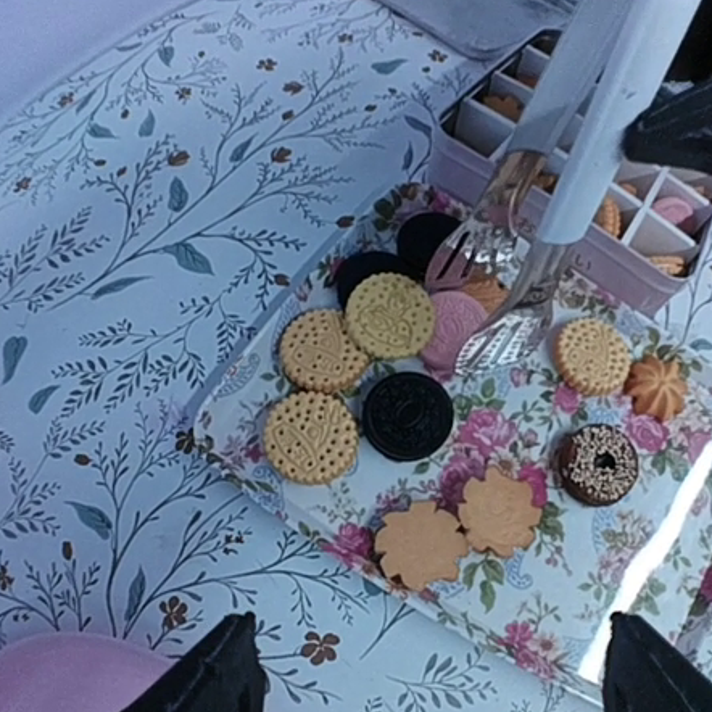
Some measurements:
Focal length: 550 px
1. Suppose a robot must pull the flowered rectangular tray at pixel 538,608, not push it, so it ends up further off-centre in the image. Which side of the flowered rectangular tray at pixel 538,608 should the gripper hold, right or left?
right
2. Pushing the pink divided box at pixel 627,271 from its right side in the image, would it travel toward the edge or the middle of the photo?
the middle
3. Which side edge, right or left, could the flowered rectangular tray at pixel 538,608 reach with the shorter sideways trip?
right
